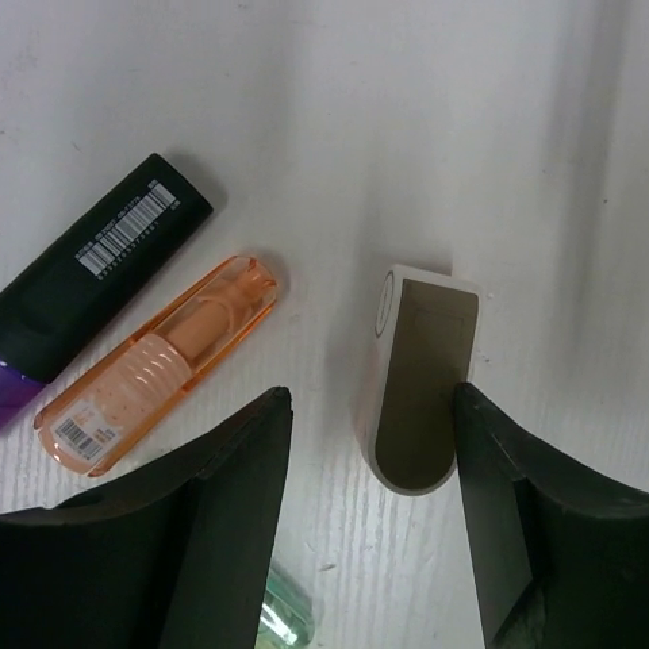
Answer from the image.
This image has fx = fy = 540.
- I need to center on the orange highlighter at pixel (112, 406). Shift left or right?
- Left!
